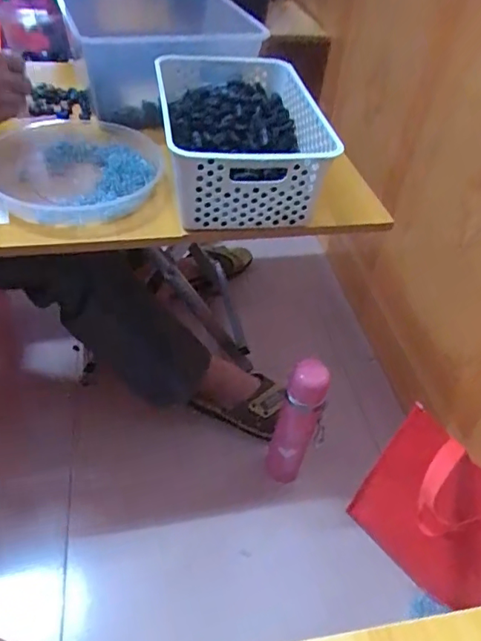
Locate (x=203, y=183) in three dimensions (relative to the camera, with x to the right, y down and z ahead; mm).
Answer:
(-42, -155, 569)

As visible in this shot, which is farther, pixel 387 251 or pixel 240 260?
pixel 240 260

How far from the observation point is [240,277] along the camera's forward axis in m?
1.33

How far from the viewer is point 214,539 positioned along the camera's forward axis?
871 millimetres

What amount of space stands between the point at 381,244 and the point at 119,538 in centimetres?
80.6

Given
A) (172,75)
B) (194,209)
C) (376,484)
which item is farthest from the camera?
(376,484)

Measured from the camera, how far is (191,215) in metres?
0.61

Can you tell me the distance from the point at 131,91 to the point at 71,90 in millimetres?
119

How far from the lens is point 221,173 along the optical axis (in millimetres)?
557

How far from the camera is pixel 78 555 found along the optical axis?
86.0 centimetres

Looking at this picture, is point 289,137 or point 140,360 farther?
point 140,360

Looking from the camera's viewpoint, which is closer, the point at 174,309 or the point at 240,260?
the point at 174,309

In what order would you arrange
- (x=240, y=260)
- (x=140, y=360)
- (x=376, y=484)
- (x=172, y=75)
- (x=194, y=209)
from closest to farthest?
(x=194, y=209)
(x=172, y=75)
(x=376, y=484)
(x=140, y=360)
(x=240, y=260)

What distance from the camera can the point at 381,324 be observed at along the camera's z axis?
132.2 centimetres

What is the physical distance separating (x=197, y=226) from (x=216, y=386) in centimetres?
46.1

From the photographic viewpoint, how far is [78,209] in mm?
618

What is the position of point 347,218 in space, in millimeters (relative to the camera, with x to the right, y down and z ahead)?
(142, -135, 667)

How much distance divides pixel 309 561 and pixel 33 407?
62.1 centimetres

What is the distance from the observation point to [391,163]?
42.17 inches

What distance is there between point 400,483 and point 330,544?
169 mm

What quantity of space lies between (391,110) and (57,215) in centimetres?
73.1

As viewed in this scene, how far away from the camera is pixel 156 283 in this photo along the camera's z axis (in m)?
0.92

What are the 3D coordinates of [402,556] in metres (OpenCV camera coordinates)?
(0.277, 0.403, 0.859)
